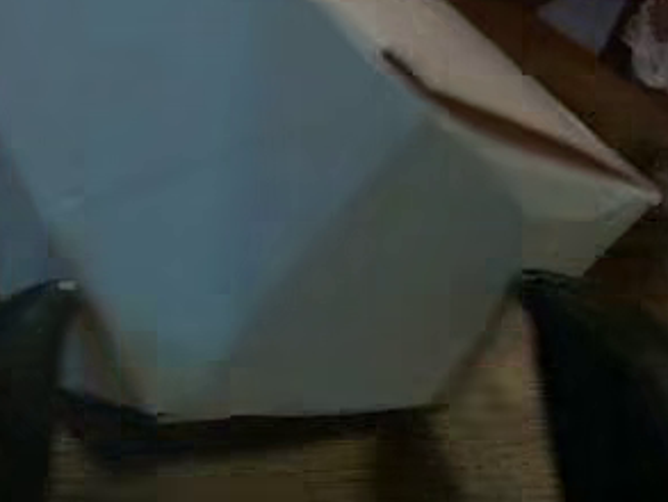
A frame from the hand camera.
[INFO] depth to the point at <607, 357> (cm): 9.2
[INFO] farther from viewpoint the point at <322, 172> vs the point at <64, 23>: point at <64, 23>
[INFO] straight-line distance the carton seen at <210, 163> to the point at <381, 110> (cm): 2.0
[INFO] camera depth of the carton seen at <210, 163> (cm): 9.9
